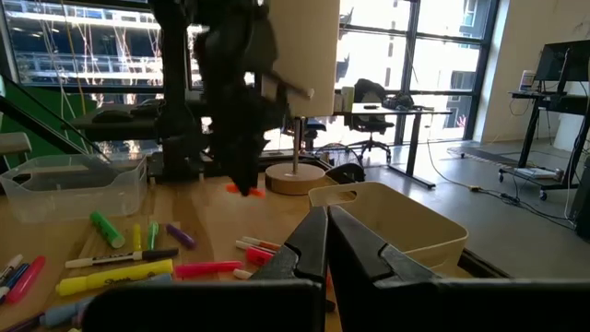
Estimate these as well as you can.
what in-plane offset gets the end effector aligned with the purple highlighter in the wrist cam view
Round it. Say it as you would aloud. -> left: twenty-one centimetres and down: twenty centimetres
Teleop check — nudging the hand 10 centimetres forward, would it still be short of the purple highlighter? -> yes
